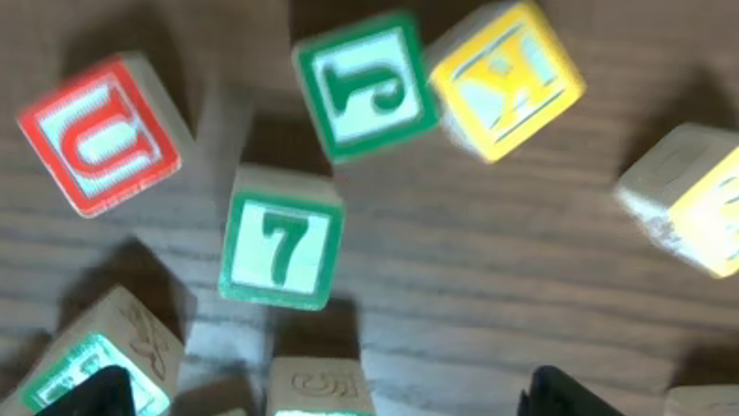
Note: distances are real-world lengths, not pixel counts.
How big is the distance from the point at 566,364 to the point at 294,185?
0.119m

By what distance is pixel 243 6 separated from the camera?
0.559 ft

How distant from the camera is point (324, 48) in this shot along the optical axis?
0.149 m

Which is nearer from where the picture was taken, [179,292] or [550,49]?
[550,49]

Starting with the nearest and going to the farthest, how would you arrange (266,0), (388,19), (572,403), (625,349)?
(572,403) → (388,19) → (266,0) → (625,349)

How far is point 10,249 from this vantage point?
17.7cm

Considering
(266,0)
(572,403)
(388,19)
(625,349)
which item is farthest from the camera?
(625,349)

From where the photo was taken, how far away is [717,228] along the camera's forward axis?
0.180 meters

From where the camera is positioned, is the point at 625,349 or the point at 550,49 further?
the point at 625,349

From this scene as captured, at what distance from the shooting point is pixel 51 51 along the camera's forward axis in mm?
165

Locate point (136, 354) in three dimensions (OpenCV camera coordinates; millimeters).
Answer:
(-65, 41, 168)

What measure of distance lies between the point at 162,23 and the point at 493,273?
0.425ft

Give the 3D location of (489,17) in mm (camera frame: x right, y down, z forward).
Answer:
(31, -49, 159)

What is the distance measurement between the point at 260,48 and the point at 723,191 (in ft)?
0.447

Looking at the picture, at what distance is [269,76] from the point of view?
177 mm

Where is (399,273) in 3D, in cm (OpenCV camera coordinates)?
(0.9, 2.1, 20.0)

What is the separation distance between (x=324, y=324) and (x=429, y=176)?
0.194 ft

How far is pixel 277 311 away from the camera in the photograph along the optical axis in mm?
197

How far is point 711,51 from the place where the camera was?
19.8cm

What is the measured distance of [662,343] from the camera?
0.224m

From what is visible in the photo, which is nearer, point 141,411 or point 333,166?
point 141,411

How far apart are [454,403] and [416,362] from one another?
22 millimetres

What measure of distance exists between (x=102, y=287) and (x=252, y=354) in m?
0.053
